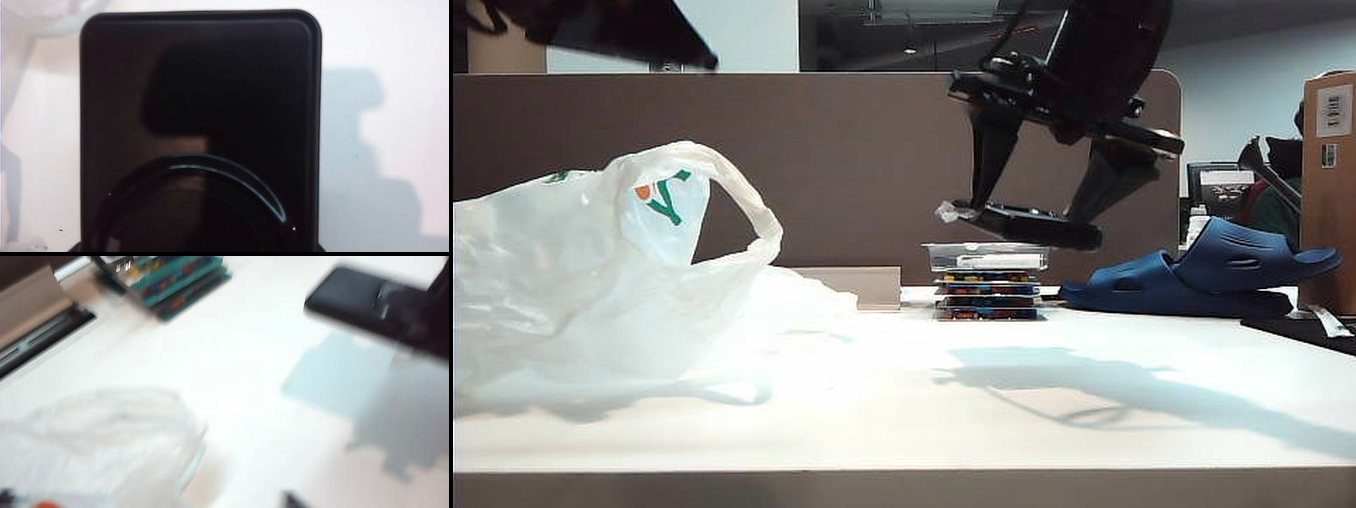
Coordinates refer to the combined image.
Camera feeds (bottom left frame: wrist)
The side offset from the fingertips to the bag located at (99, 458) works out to 7.0 centimeters to the left.
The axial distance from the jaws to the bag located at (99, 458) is 20.0 centimeters.
